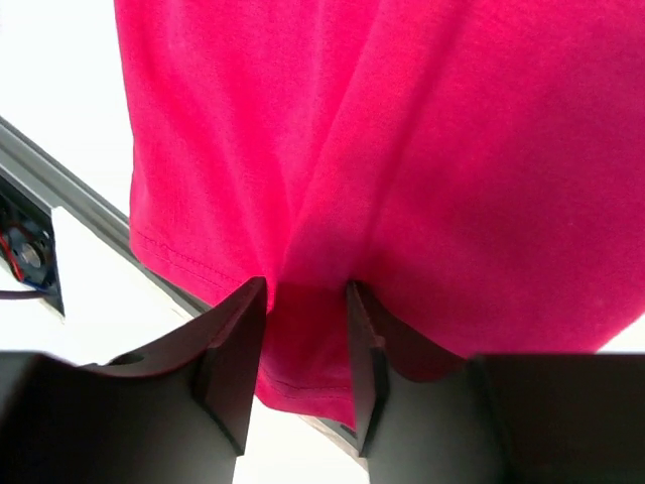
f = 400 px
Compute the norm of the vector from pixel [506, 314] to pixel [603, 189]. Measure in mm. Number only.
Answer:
46
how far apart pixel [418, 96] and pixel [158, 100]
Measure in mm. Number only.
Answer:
101
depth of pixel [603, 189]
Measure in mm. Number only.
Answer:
97
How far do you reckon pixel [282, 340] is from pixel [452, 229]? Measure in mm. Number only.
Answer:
78
